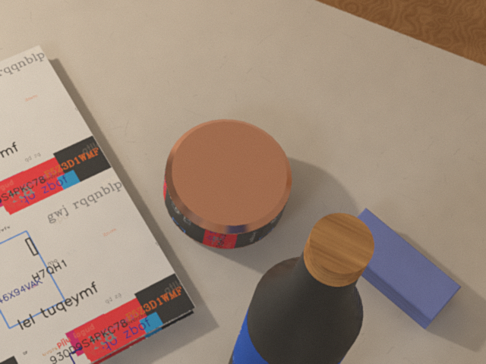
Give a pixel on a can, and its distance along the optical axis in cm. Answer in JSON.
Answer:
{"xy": [226, 183], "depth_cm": 72.5}

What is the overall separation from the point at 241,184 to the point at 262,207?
21 millimetres

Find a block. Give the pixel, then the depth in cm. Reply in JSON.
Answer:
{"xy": [405, 274], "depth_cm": 72.9}

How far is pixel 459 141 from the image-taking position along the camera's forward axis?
801 mm

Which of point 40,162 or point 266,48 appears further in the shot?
point 266,48

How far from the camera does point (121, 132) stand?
772 mm

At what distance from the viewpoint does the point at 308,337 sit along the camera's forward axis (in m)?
0.556

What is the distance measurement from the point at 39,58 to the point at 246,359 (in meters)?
0.283

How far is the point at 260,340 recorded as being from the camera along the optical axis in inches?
22.84

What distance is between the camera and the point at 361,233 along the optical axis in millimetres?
504

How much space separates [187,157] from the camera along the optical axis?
2.396ft

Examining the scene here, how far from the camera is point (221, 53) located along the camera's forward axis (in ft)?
2.656

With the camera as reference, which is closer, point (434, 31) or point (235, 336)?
point (235, 336)

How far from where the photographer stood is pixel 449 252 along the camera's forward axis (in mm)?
761

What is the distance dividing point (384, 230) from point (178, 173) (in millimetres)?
144

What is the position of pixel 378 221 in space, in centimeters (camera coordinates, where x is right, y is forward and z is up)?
(9.2, 74.3, -2.7)

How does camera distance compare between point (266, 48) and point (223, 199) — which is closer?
point (223, 199)

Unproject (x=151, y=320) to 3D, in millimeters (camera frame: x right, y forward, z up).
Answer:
(-59, 703, -89)

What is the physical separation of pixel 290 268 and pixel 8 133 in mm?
278
